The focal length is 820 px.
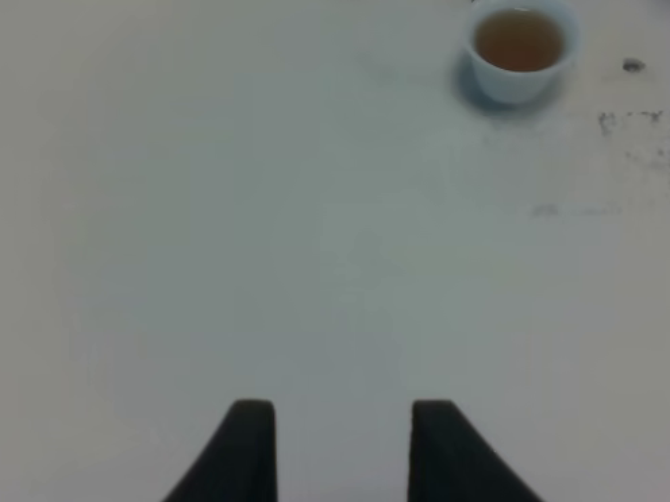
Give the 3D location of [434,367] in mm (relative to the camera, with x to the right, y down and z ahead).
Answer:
(43, 50, 353)

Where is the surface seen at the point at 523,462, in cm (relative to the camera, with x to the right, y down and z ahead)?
(7.5, 8.4, 33.2)

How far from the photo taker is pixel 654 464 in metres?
0.330

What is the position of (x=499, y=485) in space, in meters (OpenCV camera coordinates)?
(0.019, 0.027, 0.095)

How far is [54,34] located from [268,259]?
19.5 centimetres

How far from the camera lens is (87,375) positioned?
1.173 ft

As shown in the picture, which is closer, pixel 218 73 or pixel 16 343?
pixel 16 343

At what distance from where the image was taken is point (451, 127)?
41.7 centimetres

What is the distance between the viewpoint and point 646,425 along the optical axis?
1.109 feet

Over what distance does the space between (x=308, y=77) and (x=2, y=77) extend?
0.167 m

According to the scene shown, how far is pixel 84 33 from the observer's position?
460mm

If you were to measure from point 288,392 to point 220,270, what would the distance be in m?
0.068

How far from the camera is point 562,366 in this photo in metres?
0.351

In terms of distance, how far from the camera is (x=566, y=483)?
0.328 m

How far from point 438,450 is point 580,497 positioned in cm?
24.7

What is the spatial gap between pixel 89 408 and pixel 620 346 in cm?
22.8

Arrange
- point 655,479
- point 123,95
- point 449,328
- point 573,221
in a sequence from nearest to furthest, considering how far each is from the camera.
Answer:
1. point 655,479
2. point 449,328
3. point 573,221
4. point 123,95

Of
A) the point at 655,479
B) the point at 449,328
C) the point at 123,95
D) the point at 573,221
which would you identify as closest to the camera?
the point at 655,479

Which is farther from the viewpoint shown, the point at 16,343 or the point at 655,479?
the point at 16,343

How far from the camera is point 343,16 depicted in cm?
45.9

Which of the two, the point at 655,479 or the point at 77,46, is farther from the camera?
the point at 77,46

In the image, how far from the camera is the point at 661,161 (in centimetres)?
40.2

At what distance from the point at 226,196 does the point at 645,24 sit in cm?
24.5
